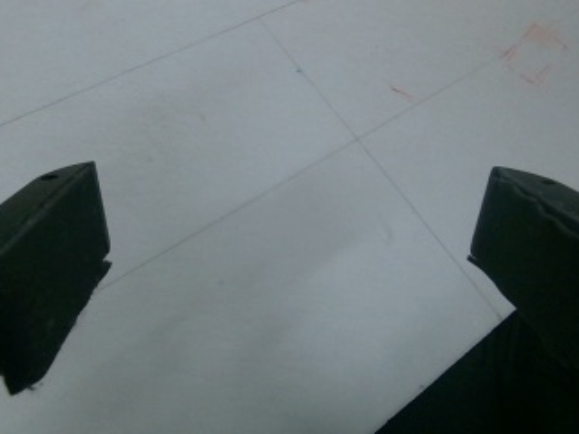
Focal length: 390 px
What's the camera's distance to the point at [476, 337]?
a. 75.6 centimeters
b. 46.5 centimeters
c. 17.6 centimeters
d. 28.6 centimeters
c.
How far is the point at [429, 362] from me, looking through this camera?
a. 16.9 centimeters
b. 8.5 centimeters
a.
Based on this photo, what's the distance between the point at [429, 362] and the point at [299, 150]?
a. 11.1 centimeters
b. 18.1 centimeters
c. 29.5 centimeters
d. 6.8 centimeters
a.
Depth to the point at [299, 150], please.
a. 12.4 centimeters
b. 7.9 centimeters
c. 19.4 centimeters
c.
